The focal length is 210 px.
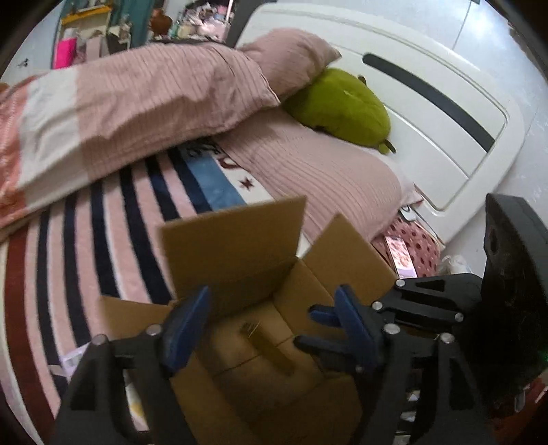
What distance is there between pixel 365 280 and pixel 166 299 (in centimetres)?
24.1

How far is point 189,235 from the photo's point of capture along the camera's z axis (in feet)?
0.43

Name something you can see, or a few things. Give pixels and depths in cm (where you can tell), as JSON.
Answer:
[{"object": "green plush", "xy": [343, 106], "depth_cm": 46.9}, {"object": "white headboard", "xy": [445, 144]}, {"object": "folded striped duvet", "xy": [137, 103], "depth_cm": 27.8}, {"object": "open cardboard box", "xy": [236, 246], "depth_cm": 16.5}, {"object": "striped blanket", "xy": [113, 246], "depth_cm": 26.0}]

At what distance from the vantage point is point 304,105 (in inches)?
20.33

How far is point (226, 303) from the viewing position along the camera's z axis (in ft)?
0.71

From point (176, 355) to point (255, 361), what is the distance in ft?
0.64

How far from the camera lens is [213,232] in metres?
0.14

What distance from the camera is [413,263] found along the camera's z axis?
0.41m

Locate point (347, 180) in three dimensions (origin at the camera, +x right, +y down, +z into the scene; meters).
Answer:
(0.146, -0.099, 0.386)

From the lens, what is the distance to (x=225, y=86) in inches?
14.25

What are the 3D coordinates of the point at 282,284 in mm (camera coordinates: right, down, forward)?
(11, 65, 255)

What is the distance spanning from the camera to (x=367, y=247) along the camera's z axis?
0.546 ft

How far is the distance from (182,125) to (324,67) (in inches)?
17.51

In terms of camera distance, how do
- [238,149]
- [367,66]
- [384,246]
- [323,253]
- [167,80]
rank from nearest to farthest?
[323,253], [167,80], [384,246], [238,149], [367,66]

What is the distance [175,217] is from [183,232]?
234 mm

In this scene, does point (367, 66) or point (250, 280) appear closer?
point (250, 280)

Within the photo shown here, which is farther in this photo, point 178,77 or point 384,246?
point 384,246

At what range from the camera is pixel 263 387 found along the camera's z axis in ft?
0.67
